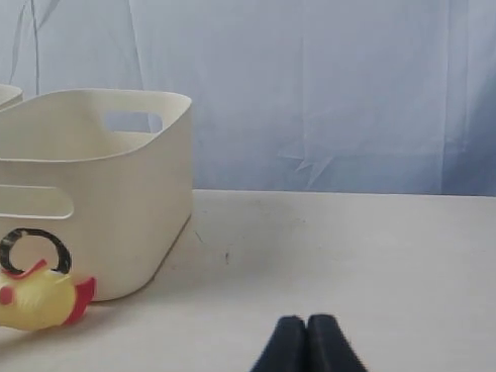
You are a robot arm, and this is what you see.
**Question:** Check the distance from my fingertips to the long yellow rubber chicken.
**Answer:** 14.4 inches, roughly.

